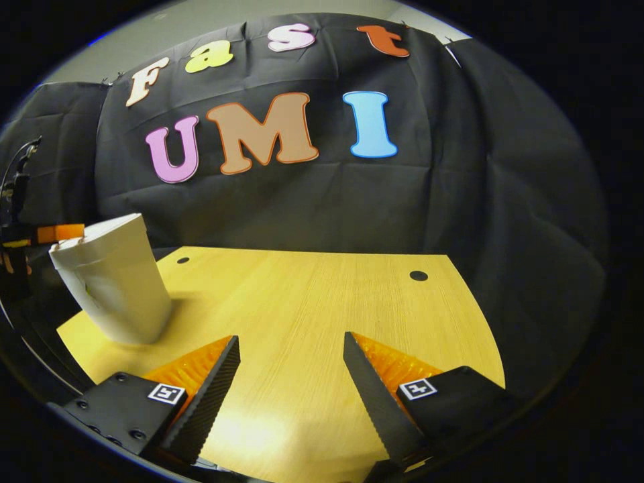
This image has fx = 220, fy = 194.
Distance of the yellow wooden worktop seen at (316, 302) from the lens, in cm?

About 49.0 centimetres.

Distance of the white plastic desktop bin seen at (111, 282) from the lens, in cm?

About 23.5 centimetres.

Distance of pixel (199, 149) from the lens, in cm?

About 70.9 centimetres.

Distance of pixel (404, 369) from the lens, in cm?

About 9.4 centimetres.

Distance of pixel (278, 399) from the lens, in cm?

About 23.9 centimetres.

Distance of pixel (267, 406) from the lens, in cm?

About 22.4 centimetres.

